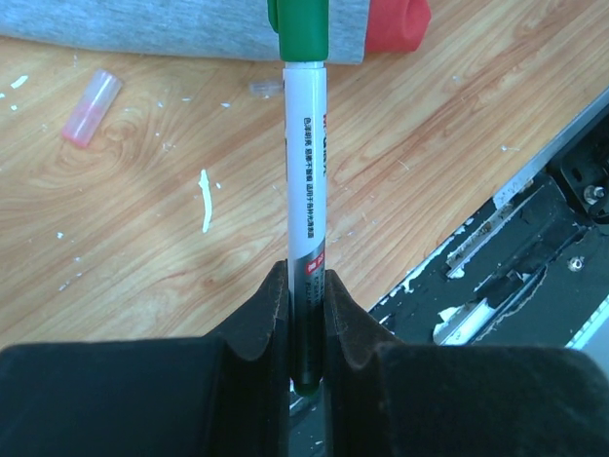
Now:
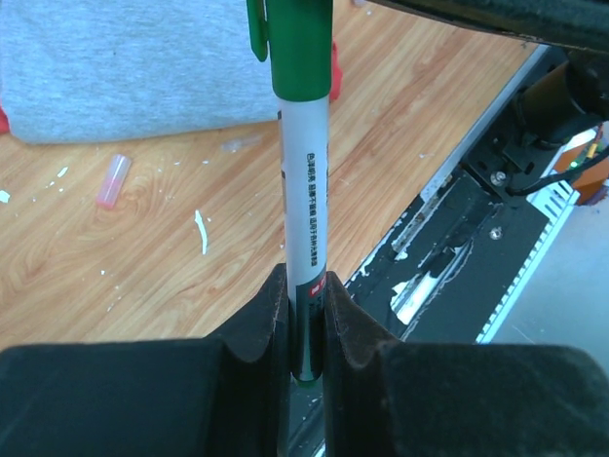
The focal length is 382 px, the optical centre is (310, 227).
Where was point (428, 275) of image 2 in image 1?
[484, 302]
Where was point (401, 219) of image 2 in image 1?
[465, 227]
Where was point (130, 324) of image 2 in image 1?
[88, 313]
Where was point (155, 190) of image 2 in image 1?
[150, 132]
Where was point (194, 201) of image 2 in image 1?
[202, 156]
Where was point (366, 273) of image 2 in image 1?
[410, 289]
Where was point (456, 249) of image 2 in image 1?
[524, 276]
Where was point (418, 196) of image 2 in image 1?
[490, 200]
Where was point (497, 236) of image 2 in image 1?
[577, 267]
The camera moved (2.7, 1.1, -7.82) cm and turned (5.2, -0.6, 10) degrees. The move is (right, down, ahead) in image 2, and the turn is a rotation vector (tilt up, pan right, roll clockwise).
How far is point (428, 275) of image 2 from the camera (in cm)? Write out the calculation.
In image 1: (484, 302)
Lens distortion: small
With the camera's turn undone = (484, 302) rotated by (-5.2, 0.6, -10) degrees = (506, 306)
Disparity in x = 506 - 428 = 78 px
Pixels from centre = 506 - 310 = 196 px
Depth = (focal length × move right - pixels from centre × move ahead) / disparity = (382 × 2.7 - 196 × (-7.82)) / 78 = (1031.4 - (-1532.72)) / 78 = 2564.12 / 78 = 32.9 cm
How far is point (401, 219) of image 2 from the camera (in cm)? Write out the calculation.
In image 1: (465, 227)
Lens distortion: small
With the camera's turn undone = (465, 227) rotated by (-5.2, 0.6, -10) degrees = (470, 234)
Disparity in x = 470 - 401 = 69 px
Pixels from centre = 470 - 310 = 160 px
Depth = (focal length × move right - pixels from centre × move ahead) / disparity = (382 × 2.7 - 160 × (-7.82)) / 69 = (1031.4 - (-1251.2)) / 69 = 2282.6 / 69 = 33.1 cm
